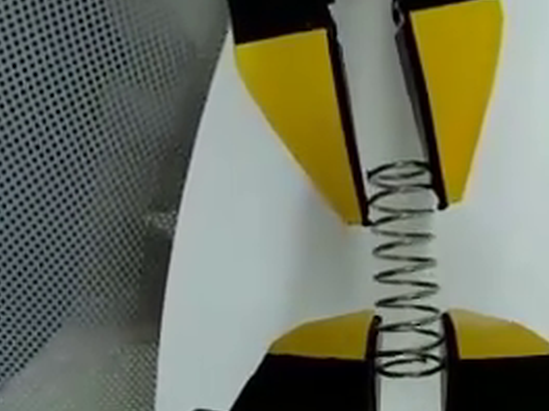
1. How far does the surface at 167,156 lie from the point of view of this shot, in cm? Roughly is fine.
The estimated depth of the surface at 167,156 from the camera is 25 cm.
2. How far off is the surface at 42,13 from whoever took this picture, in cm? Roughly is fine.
Relative to the camera, the surface at 42,13 sits at a depth of 17 cm.
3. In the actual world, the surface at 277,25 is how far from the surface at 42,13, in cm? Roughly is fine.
Straight-line distance, the surface at 277,25 to the surface at 42,13: 15 cm.
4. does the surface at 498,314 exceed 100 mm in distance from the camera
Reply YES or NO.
YES
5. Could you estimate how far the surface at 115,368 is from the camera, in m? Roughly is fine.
In this image, the depth of the surface at 115,368 is roughly 0.24 m.
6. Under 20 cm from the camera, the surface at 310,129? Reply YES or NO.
YES
